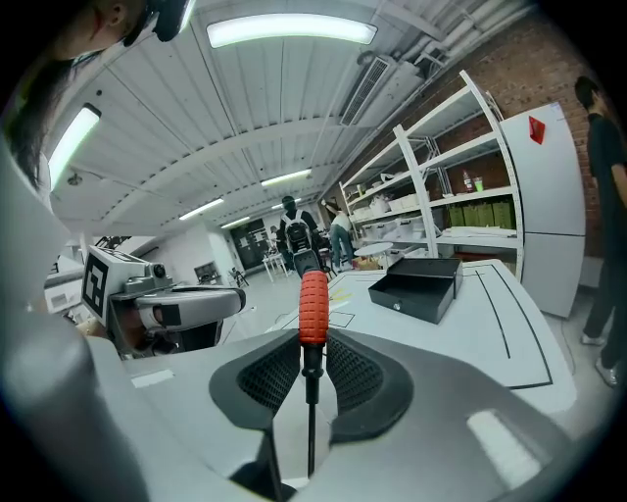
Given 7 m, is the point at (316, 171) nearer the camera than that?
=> Yes.
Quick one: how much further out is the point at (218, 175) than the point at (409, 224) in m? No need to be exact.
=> 0.9 m.
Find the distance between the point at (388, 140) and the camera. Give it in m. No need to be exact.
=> 2.1 m.
